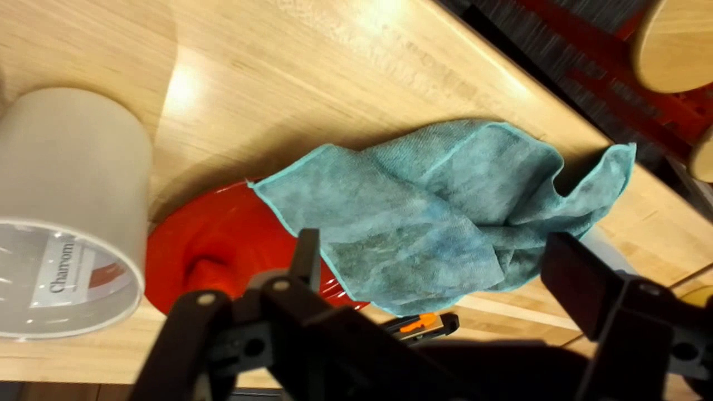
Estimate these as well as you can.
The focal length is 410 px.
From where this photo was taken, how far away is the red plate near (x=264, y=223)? The camera is 37.0 cm from the red plate near (x=264, y=223).
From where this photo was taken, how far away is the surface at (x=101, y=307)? The camera is 23.2 cm from the surface at (x=101, y=307).
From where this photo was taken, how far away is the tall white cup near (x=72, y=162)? The camera is 20.3 cm from the tall white cup near (x=72, y=162).
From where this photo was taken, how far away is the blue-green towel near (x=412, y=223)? The camera is 35.7 cm from the blue-green towel near (x=412, y=223).
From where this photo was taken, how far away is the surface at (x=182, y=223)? The camera is 31.9 cm from the surface at (x=182, y=223).
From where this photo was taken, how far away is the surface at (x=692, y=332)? The camera is 10.9 cm from the surface at (x=692, y=332).
